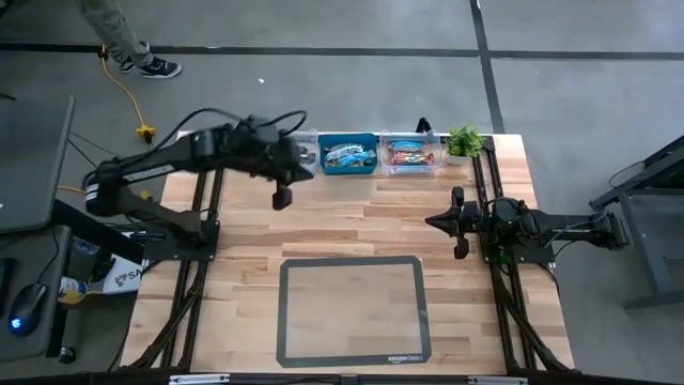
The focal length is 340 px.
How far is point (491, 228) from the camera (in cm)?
86.0
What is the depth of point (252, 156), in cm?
64.9
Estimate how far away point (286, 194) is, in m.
0.70
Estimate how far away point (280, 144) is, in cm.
69.2
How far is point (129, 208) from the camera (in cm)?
71.5
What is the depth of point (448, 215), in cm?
88.8
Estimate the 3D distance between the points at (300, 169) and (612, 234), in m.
0.78
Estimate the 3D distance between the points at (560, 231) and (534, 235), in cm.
7.6
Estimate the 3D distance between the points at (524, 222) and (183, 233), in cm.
87.3
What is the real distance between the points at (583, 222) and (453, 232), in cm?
31.2
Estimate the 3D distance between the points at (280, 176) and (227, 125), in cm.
15.4
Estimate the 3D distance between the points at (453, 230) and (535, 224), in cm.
20.1
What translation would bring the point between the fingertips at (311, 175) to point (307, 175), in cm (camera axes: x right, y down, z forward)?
-0.8, 0.1, -2.0
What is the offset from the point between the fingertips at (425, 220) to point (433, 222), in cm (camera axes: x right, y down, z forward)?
1.6, 0.4, -1.4
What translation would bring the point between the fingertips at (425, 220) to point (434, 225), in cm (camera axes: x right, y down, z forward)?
2.1, 1.1, -0.6
